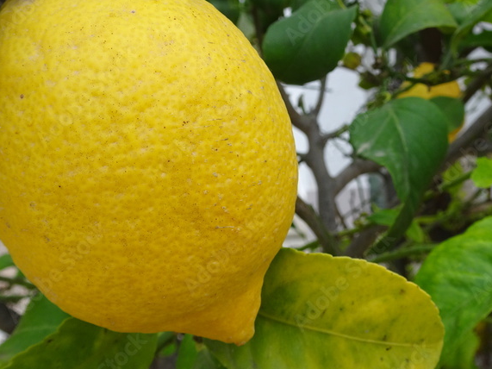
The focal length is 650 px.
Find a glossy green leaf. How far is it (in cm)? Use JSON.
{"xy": [337, 336], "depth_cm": 17.9}
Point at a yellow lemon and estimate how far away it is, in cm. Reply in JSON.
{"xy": [130, 154], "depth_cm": 13.9}
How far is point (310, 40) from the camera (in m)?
0.24
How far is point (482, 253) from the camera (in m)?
0.21
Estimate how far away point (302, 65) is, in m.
0.24
